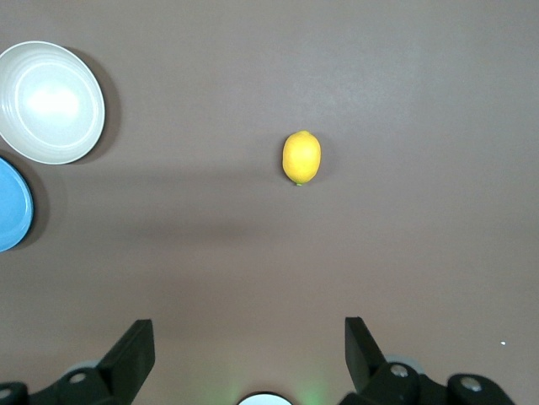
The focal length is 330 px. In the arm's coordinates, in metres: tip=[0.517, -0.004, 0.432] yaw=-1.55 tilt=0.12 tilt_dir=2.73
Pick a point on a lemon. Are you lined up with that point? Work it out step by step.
Lemon: pixel (301, 151)
Going straight down, the gripper lands at: (274, 183)
Gap right in the image ≈ 0.045 m
Gap up in the image ≈ 0.061 m
Image right, in the arm's axes = (cos(yaw), sin(yaw)) = (cos(-1.55), sin(-1.55)) = (0.021, -1.000)
Image up, in the arm's axes = (-sin(yaw), cos(yaw)) = (1.000, 0.021)
Move = gap right × image right + gap up × image up = 0.045 × (0.021, -1.000) + 0.061 × (1.000, 0.021) = (0.062, -0.044) m
Goal = tip + move = (0.517, -0.004) + (0.062, -0.044) = (0.579, -0.048) m
Distance to move = √(0.062² + (-0.044)²) = 0.076 m
Lined up (within 0.02 m)? 0.076 ≥ 0.02, so no
